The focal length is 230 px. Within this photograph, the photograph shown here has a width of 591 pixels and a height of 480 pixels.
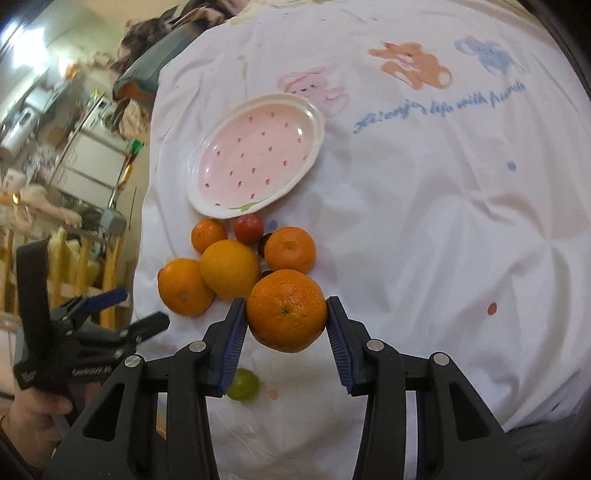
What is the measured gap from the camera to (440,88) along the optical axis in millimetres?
181

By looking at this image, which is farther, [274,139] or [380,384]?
[274,139]

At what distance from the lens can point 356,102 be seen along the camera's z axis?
0.749 ft

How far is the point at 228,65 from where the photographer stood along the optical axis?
410 mm

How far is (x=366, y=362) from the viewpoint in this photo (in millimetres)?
70

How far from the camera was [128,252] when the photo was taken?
55.54 inches

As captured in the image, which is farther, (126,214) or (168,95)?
(126,214)

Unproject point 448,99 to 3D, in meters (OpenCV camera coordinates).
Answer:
(0.191, -0.172, 0.174)

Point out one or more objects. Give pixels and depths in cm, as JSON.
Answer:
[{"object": "pink dish", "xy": [255, 159], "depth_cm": 28.6}, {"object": "white cloth", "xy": [425, 222], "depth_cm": 15.9}, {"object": "green grape", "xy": [243, 384], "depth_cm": 17.2}, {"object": "mandarin", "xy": [286, 310], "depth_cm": 9.6}]

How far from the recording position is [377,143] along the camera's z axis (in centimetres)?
20.1

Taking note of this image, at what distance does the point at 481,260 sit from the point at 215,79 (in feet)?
1.90

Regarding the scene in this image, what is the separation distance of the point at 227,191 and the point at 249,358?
203mm

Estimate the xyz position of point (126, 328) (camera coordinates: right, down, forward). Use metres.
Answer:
(-0.124, 0.063, 0.135)

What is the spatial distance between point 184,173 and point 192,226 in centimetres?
10.7

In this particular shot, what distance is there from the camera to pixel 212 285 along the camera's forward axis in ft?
0.69

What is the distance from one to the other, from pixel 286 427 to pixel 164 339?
0.17m

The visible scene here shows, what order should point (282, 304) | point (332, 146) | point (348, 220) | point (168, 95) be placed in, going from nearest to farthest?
1. point (282, 304)
2. point (348, 220)
3. point (332, 146)
4. point (168, 95)

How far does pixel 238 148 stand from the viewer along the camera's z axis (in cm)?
30.4
